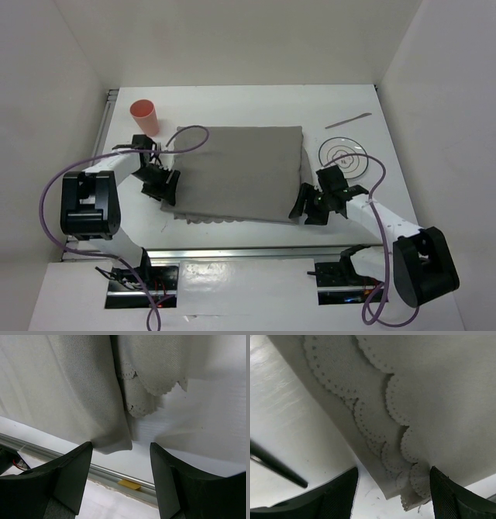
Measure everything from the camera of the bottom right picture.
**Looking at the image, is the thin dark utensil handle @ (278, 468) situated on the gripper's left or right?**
left

